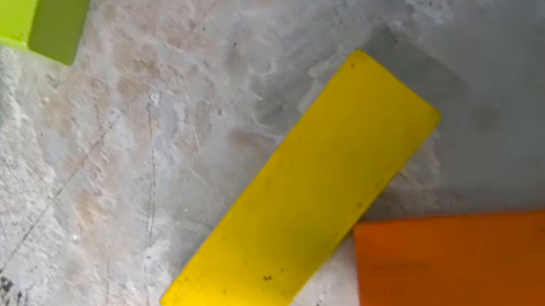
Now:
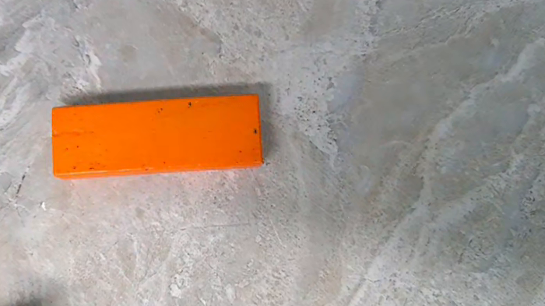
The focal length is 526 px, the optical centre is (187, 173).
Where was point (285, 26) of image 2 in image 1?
out of view
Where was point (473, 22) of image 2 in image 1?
out of view
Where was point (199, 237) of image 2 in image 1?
out of view
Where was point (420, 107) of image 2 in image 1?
out of view
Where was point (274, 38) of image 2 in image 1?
out of view
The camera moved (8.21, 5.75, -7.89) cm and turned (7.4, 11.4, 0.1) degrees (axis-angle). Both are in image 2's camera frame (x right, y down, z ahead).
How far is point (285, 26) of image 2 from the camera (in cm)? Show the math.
Match in image 1: out of view, so can't triangulate
Depth ≈ 24.4 cm
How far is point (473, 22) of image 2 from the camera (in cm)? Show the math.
Match in image 1: out of view, so can't triangulate
Depth ≈ 24.2 cm
